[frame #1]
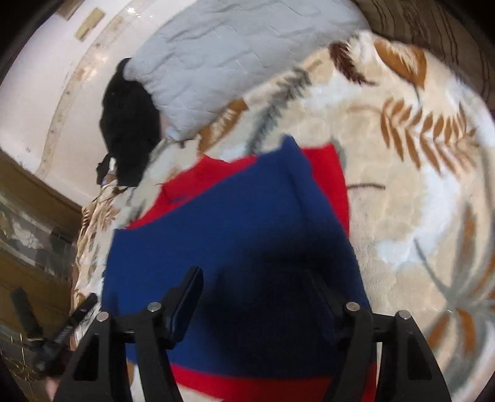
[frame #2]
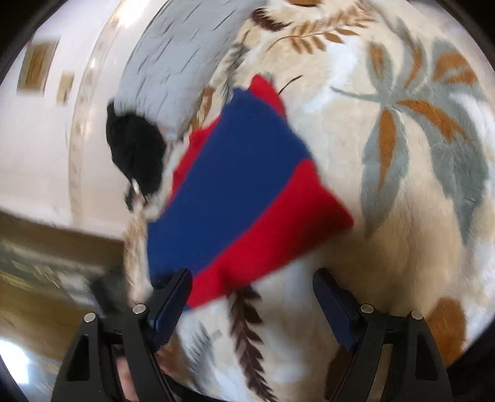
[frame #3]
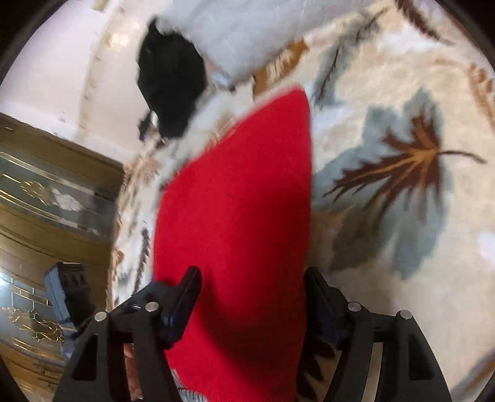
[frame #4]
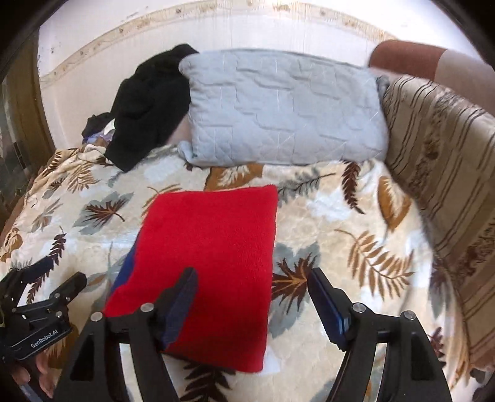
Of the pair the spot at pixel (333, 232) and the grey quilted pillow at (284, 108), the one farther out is the grey quilted pillow at (284, 108).
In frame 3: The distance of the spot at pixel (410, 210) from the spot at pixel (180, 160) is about 42.6 centimetres.
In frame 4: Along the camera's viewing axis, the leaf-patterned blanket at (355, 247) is 28.5 centimetres out.
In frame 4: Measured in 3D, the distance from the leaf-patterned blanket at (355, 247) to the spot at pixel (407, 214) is 18.1 centimetres.
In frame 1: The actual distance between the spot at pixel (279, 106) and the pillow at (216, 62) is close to 17.6 centimetres.
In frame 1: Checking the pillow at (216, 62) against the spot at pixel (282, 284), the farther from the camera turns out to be the pillow at (216, 62).
